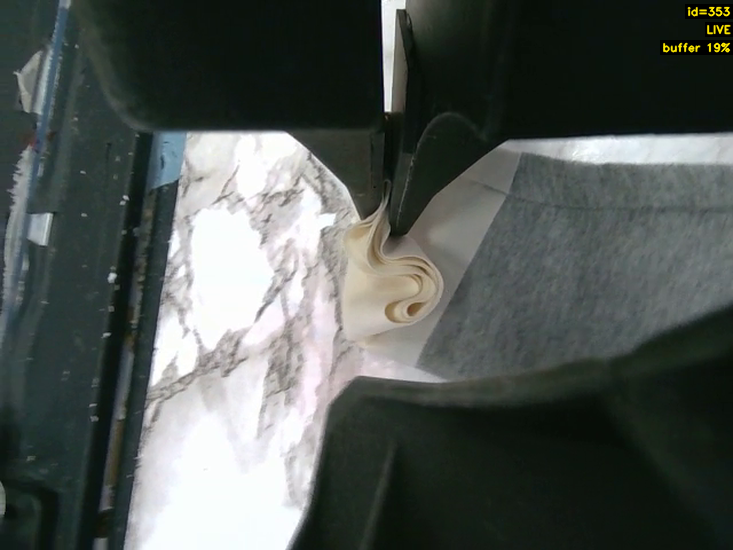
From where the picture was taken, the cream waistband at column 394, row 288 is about 14.0 cm away.
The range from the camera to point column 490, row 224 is 15.0 cm.
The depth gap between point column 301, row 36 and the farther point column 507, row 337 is 10.6 cm.
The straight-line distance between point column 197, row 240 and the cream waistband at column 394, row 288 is 9.7 cm.
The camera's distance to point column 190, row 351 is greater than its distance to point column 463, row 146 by 10.5 cm.
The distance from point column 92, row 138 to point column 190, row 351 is 12.3 cm.
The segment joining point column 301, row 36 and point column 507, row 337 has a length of 12.4 cm.
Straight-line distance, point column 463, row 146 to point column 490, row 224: 7.6 cm.
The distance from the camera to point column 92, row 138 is 22.1 cm.
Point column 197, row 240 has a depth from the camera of 19.1 cm.
